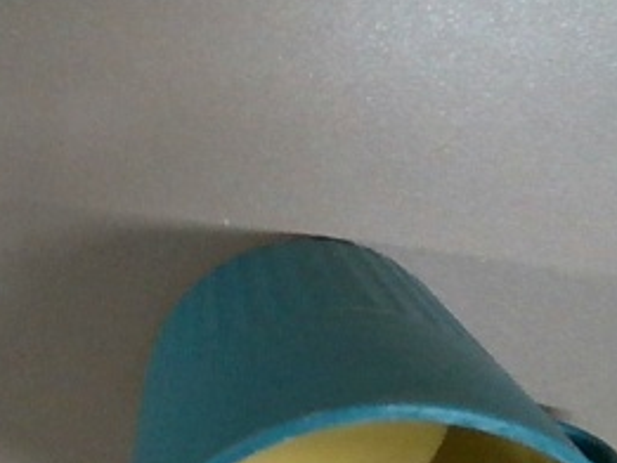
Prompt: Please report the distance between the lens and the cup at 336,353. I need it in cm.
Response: 14 cm

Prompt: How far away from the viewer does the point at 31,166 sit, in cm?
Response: 20 cm

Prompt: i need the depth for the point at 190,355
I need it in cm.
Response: 17 cm

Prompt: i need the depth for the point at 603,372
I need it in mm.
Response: 225 mm

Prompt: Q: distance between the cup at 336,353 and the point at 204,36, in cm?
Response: 9 cm

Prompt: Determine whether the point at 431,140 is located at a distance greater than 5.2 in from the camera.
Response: yes

